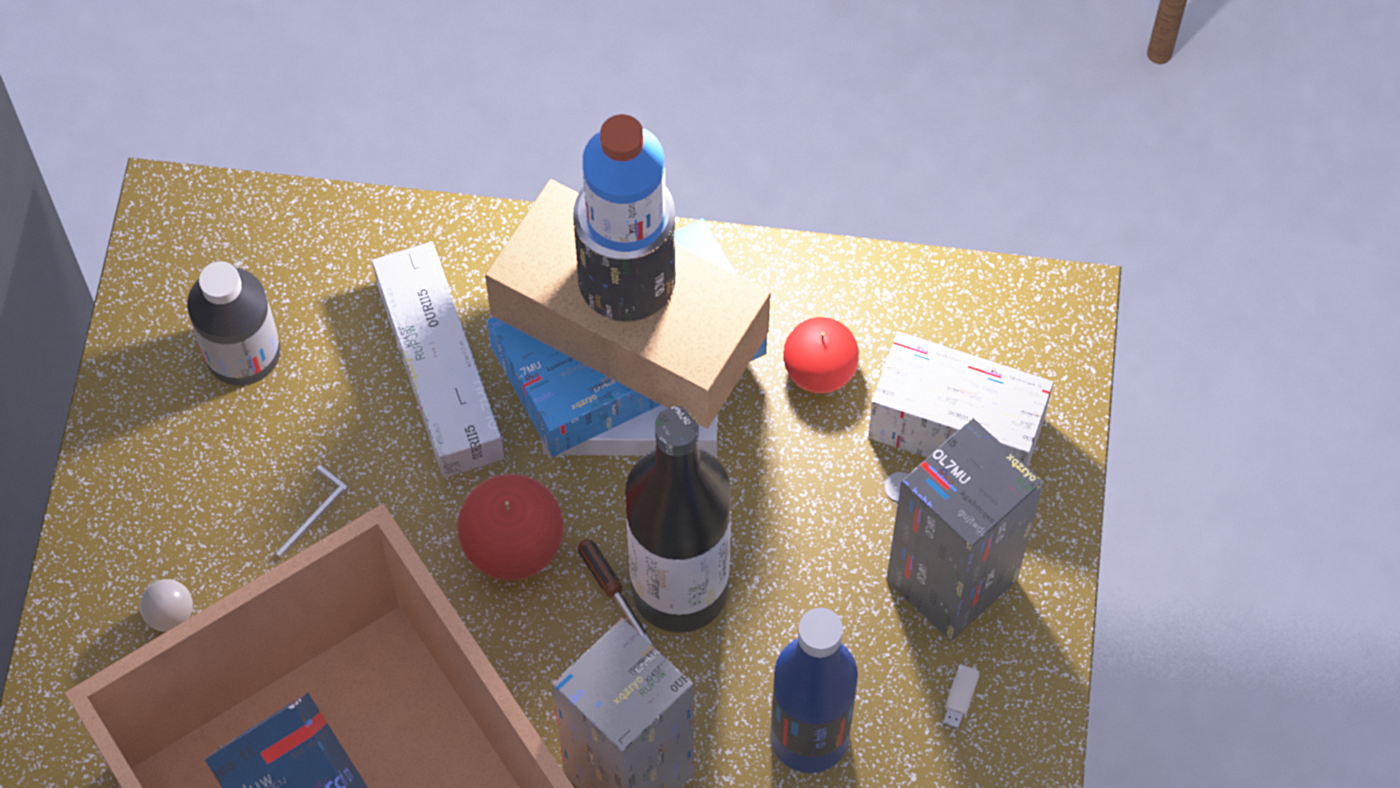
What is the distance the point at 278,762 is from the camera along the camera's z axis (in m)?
2.074

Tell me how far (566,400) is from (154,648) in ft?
1.237

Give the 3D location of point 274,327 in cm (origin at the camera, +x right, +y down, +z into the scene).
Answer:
(-33.6, -5.3, 235.6)

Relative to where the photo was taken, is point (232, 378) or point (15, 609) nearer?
point (232, 378)

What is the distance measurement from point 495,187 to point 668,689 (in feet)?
4.013

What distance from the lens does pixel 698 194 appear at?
10.428 ft

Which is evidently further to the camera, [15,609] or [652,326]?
[15,609]

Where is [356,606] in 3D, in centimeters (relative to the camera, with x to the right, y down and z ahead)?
(-25.9, 16.0, 224.3)

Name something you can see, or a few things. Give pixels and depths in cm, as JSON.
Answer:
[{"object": "bottle", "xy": [813, 695], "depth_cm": 210.0}]

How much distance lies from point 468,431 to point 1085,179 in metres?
1.086

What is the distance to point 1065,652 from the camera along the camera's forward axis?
2.280 meters

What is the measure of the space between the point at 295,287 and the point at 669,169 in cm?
84.6

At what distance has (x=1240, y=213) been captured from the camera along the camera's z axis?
316.8 cm

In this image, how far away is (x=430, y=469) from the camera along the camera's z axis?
2.345 metres

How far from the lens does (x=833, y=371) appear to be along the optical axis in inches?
91.76

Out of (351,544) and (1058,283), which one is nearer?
(351,544)

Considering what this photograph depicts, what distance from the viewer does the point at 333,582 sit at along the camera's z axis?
218.1cm

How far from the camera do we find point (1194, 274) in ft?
10.294
